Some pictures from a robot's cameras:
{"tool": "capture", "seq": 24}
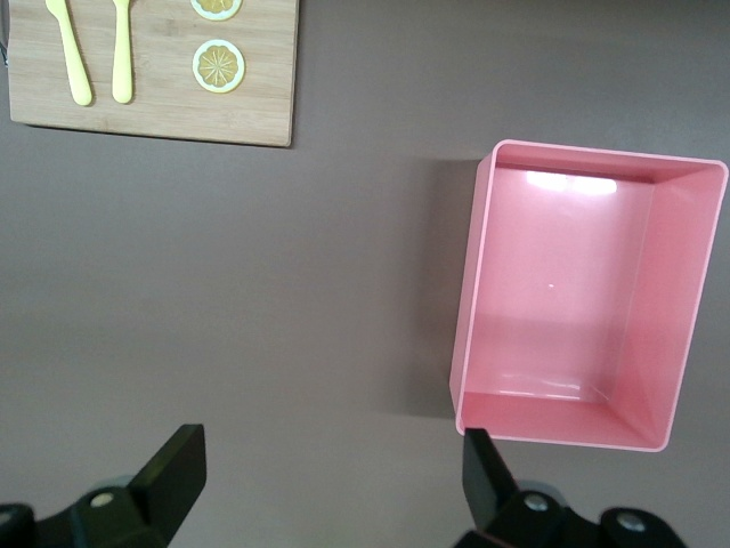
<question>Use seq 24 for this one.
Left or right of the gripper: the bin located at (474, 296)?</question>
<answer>right</answer>
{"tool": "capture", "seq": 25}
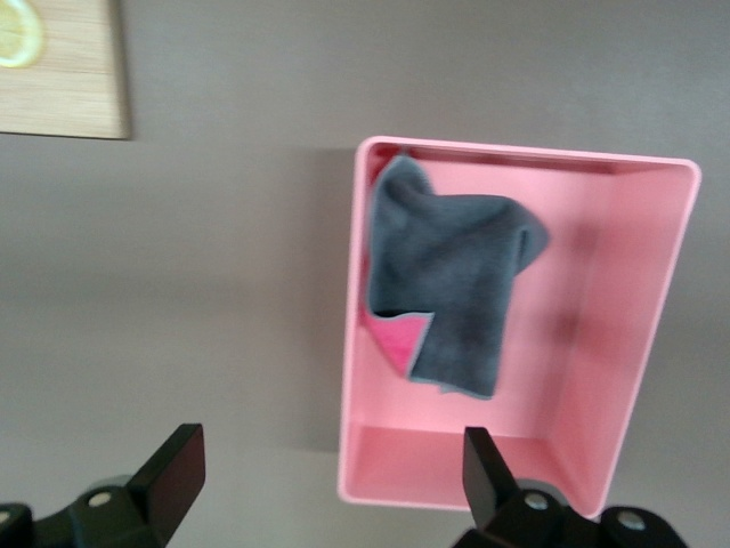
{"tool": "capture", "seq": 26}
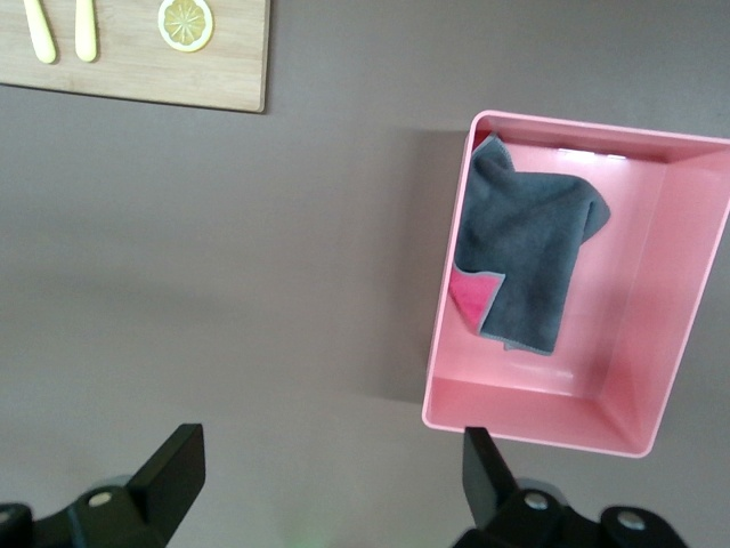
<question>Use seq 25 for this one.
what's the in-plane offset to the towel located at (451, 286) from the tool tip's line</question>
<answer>right: 3.7 inches, up: 0.8 inches</answer>
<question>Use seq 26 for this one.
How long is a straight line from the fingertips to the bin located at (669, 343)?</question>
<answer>~16.7 inches</answer>
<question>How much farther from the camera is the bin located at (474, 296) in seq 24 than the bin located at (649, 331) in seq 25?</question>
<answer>4.6 inches</answer>
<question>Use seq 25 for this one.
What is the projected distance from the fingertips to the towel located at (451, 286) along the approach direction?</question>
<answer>~10.3 inches</answer>
